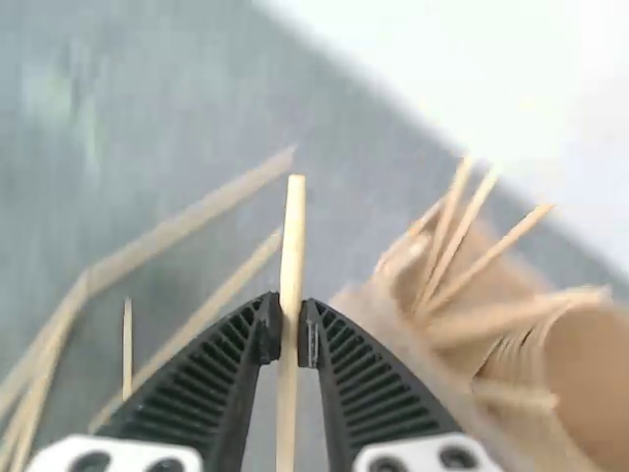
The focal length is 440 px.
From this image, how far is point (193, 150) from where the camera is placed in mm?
375

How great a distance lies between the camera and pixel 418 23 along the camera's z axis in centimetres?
39.2

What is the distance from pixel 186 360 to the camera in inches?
3.82

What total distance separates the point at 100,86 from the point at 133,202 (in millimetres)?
108

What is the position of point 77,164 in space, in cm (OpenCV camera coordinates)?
(-19.2, -5.6, 34.6)

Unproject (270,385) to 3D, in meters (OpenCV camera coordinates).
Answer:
(-0.040, 0.110, 0.327)

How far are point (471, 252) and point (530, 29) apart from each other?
0.684 feet

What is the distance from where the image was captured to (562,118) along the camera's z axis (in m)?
0.381

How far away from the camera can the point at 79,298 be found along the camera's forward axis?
0.314 m

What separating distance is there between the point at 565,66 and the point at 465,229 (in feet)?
0.650

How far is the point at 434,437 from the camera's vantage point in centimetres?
7.9

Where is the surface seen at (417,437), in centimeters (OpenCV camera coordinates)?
(1.7, 3.6, 8.0)

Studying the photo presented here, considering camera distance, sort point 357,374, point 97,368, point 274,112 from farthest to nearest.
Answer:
point 274,112, point 97,368, point 357,374

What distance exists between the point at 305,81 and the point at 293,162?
0.298 feet

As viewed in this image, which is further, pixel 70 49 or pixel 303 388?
pixel 70 49

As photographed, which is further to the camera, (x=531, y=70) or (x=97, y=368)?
(x=531, y=70)

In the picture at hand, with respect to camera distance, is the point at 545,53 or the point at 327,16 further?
the point at 327,16

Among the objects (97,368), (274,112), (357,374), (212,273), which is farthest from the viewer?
(274,112)

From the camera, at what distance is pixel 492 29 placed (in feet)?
1.183

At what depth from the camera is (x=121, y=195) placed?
34.7cm

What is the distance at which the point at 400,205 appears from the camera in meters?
0.411

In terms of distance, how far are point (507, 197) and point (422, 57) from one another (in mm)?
161

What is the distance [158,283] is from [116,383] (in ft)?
0.239
